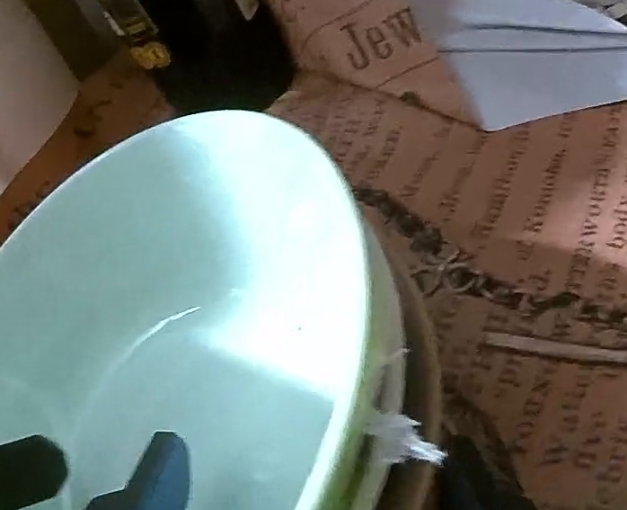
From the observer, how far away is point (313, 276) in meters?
0.133

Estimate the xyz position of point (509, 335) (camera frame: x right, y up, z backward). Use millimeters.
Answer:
(59, -24, -158)

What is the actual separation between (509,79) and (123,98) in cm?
21.6

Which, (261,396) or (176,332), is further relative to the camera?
(176,332)

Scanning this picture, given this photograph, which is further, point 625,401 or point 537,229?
point 537,229

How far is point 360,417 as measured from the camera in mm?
80

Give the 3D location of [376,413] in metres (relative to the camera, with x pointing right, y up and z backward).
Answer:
(0.010, -0.025, -0.085)

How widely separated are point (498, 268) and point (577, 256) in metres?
0.027

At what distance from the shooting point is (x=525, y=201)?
191 mm

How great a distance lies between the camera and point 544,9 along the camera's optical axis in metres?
0.233

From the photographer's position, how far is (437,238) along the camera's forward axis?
0.622 ft

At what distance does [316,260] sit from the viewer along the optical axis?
5.12 inches

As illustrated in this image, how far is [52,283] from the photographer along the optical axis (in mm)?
161

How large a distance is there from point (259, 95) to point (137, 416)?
184 mm

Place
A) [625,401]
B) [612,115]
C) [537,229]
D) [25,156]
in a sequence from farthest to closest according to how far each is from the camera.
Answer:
[25,156] > [612,115] > [537,229] > [625,401]

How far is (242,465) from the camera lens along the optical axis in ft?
0.418

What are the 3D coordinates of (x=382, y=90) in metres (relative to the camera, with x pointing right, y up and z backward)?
(0.030, 0.073, -0.237)

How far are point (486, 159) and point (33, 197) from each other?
0.236m

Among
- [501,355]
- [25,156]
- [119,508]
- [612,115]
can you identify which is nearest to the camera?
[119,508]

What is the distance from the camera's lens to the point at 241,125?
13.3cm

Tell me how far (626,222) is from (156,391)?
0.537ft

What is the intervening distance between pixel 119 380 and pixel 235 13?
184 millimetres

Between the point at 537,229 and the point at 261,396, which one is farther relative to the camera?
the point at 537,229
